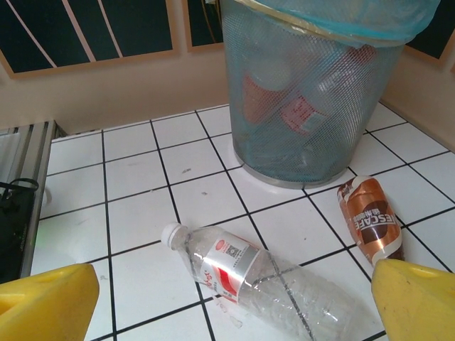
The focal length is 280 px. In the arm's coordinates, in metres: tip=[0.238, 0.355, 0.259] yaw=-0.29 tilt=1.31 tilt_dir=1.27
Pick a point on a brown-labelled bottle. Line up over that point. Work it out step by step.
Brown-labelled bottle: at (371, 221)
Spot straight below the gripper: below the image
Gap right in the image ≈ 0.173 m
Gap up in the image ≈ 0.169 m
Image right, in the arm's axes = (cos(yaw), sin(yaw)) = (cos(-0.29), sin(-0.29)) = (0.958, -0.286)
Image up, in the arm's axes = (-sin(yaw), cos(yaw)) = (0.286, 0.958)
Move = gap right × image right + gap up × image up = 0.173 × (0.958, -0.286) + 0.169 × (0.286, 0.958) = (0.214, 0.112) m
New position = tip + move = (0.238, 0.355) + (0.214, 0.112) = (0.452, 0.467) m
Length of the move = √(0.214² + 0.112²) = 0.242 m
Lined up already (within 0.02 m)? 0.242 ≥ 0.02, so no
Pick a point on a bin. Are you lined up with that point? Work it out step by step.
Bin: at (313, 93)
Spot straight below the gripper: below the image
Gap right in the image ≈ 0.097 m
Gap up in the image ≈ 0.251 m
Image right, in the arm's axes = (cos(yaw), sin(yaw)) = (cos(-0.29), sin(-0.29)) = (0.958, -0.286)
Image up, in the arm's axes = (-sin(yaw), cos(yaw)) = (0.286, 0.958)
Move = gap right × image right + gap up × image up = 0.097 × (0.958, -0.286) + 0.251 × (0.286, 0.958) = (0.165, 0.213) m
New position = tip + move = (0.238, 0.355) + (0.165, 0.213) = (0.403, 0.568) m
Length of the move = √(0.165² + 0.213²) = 0.269 m
Lined up (within 0.02 m)? 0.269 ≥ 0.02, so no
